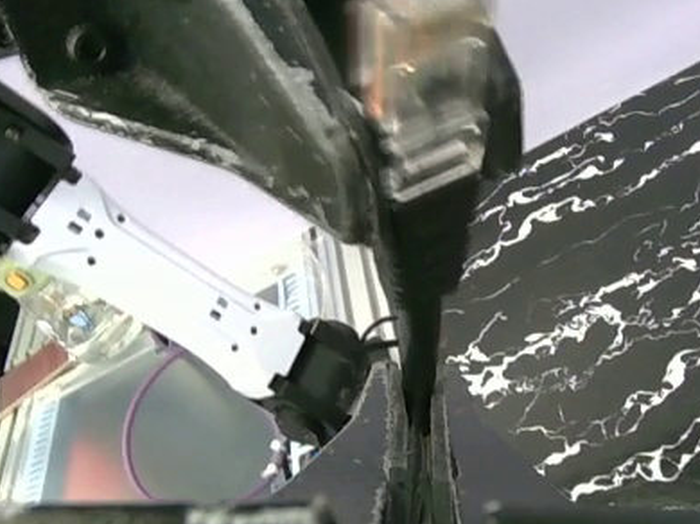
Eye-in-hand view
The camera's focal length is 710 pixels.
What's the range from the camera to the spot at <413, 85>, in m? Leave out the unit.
0.068
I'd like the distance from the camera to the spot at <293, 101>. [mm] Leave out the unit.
77
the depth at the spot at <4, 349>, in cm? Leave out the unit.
166.9
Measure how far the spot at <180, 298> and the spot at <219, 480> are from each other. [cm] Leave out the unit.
28.5
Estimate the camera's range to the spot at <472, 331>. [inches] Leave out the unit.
25.4
